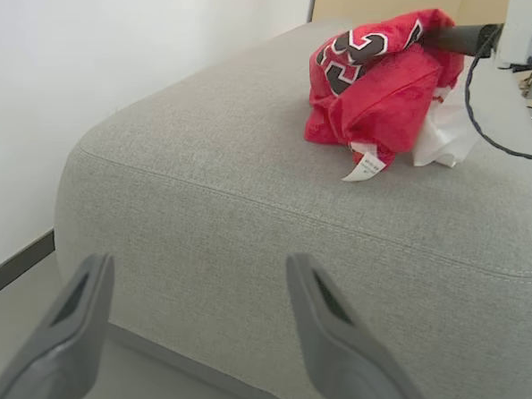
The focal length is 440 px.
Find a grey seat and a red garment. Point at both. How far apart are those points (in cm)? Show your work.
Grey seat: at (198, 191), depth ≈ 45.5 cm
Red garment: at (377, 76), depth ≈ 38.3 cm
Difference across the image ≈ 18.6 cm
Depth difference = 45.5 - 38.3 = 7.2 cm
Distance = √(difference across the image² + depth difference²) = √(18.6² + 7.2²) = 19.9 cm
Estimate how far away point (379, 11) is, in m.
1.835
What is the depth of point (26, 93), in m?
0.727
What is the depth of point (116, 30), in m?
0.865
